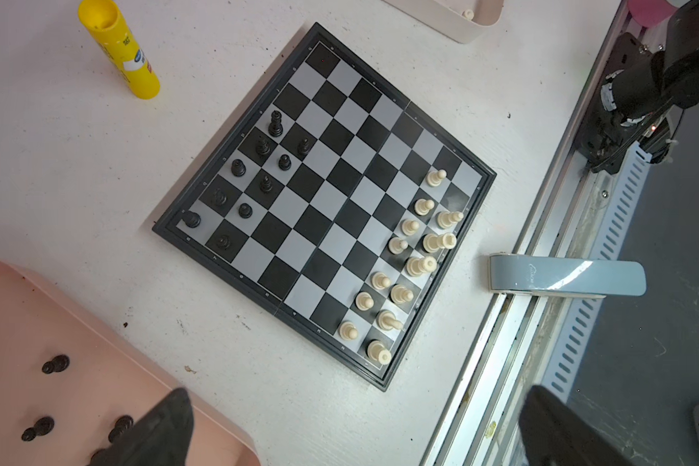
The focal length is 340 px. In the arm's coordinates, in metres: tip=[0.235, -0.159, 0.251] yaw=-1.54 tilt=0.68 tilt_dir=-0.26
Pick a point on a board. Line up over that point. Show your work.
Board: at (299, 255)
Where the gripper would land: (294, 324)
Gap right in the image ≈ 0.003 m
Gap up in the image ≈ 0.057 m
Image right, in the arm's axes = (cos(yaw), sin(yaw)) = (cos(-1.54), sin(-1.54)) = (0.031, -1.000)
Image up, in the arm's axes = (-sin(yaw), cos(yaw)) = (1.000, 0.031)
Move = gap right × image right + gap up × image up = 0.003 × (0.031, -1.000) + 0.057 × (1.000, 0.031) = (0.057, -0.001) m
Goal = tip + move = (0.235, -0.159) + (0.057, -0.001) = (0.292, -0.160) m
Length of the move = √(0.057² + (-0.001)²) = 0.057 m
Lined up before moving (within 0.02 m)? 0.057 ≥ 0.02, so no
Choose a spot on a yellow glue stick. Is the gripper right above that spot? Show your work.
Yellow glue stick: at (98, 13)
Where the gripper would land: (294, 324)
Gap right in the image ≈ -0.145 m
Gap up in the image ≈ 0.206 m
Image right, in the arm's axes = (cos(yaw), sin(yaw)) = (cos(-1.54), sin(-1.54)) = (0.031, -1.000)
Image up, in the arm's axes = (-sin(yaw), cos(yaw)) = (1.000, 0.031)
Move = gap right × image right + gap up × image up = -0.145 × (0.031, -1.000) + 0.206 × (1.000, 0.031) = (0.202, 0.151) m
Goal = tip + move = (0.235, -0.159) + (0.202, 0.151) = (0.437, -0.008) m
Length of the move = √(0.202² + 0.151²) = 0.252 m
Lined up (within 0.02 m)? 0.252 ≥ 0.02, so no
